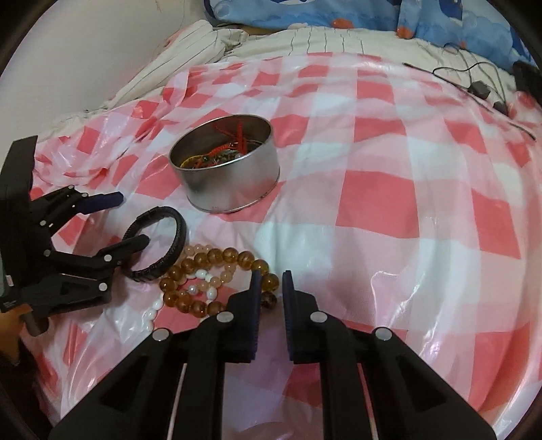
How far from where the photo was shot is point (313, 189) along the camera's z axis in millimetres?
154

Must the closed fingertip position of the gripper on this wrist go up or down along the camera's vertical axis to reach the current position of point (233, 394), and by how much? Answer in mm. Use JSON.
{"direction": "down", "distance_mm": 59}

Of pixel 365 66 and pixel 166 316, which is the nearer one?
pixel 166 316

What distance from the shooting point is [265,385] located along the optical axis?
0.302ft

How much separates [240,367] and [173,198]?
6.33 inches

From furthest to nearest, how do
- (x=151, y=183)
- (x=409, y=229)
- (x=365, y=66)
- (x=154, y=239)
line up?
(x=365, y=66), (x=151, y=183), (x=154, y=239), (x=409, y=229)

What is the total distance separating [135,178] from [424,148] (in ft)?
1.00

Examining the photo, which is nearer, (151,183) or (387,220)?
(387,220)

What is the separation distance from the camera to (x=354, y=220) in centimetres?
12.9

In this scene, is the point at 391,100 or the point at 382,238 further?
the point at 391,100

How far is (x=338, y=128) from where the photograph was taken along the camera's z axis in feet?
0.66

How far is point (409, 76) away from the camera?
254 millimetres

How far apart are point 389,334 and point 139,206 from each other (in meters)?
0.23

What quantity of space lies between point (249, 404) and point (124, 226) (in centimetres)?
20.1

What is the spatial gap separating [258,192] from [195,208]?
0.06 m

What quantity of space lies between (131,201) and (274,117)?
0.20 metres

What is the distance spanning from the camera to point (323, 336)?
6.8 cm

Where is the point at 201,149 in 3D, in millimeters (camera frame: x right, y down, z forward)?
(-76, -84, 203)

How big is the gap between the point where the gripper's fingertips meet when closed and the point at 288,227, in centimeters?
4.0

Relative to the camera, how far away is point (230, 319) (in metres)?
0.08

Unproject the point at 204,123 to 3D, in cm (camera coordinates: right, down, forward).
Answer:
(-7.4, -11.2, 19.7)

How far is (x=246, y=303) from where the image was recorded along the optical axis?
88 mm

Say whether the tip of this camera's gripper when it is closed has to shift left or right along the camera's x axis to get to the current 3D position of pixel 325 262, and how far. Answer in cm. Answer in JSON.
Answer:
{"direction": "right", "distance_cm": 3.1}

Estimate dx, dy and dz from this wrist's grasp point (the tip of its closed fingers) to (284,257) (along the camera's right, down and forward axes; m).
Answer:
(0.007, -0.018, 0.002)

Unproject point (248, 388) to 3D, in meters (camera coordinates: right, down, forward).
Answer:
(-0.013, 0.091, 0.091)

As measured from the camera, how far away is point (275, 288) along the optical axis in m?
0.12

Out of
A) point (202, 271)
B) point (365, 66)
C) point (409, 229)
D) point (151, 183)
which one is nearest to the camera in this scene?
point (409, 229)
